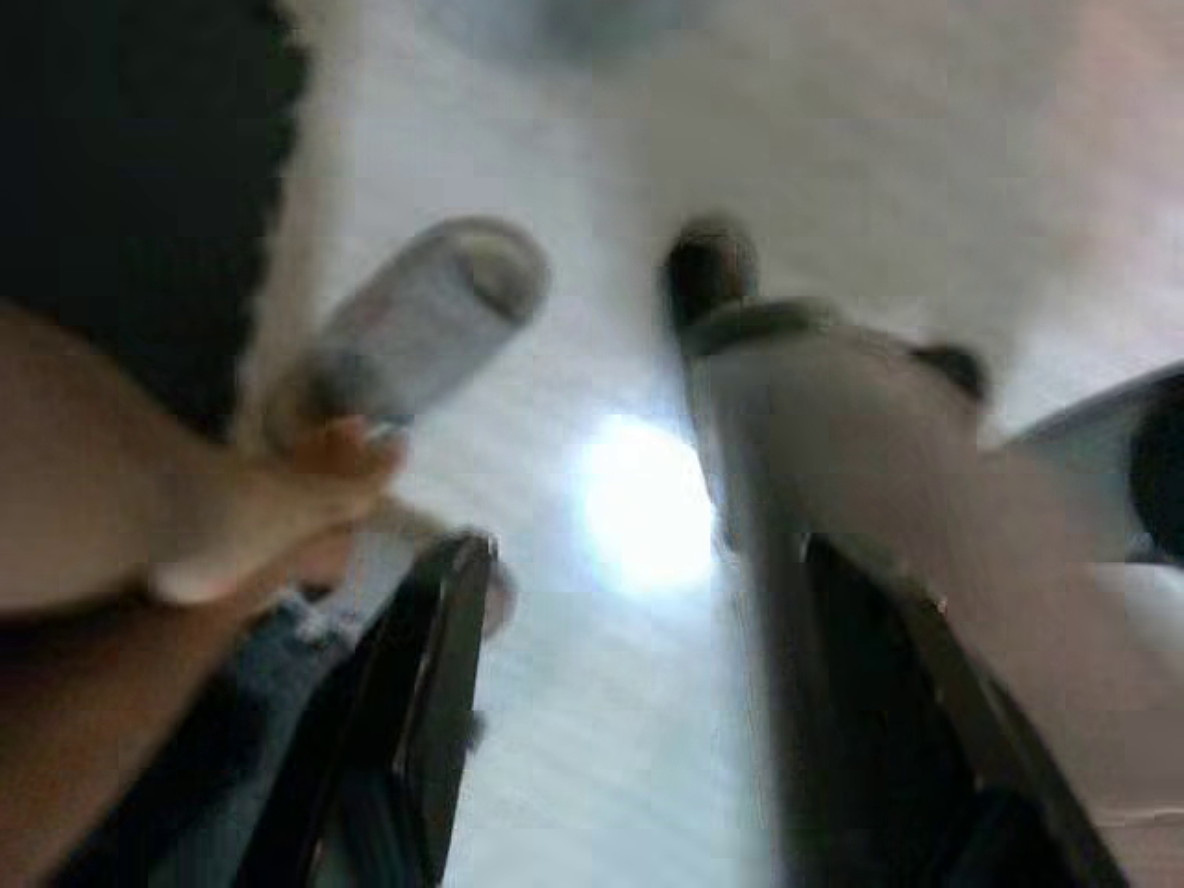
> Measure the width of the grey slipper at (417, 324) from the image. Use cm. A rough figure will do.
11
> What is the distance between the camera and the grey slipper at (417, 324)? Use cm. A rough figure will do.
60
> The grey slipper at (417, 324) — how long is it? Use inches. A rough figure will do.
9
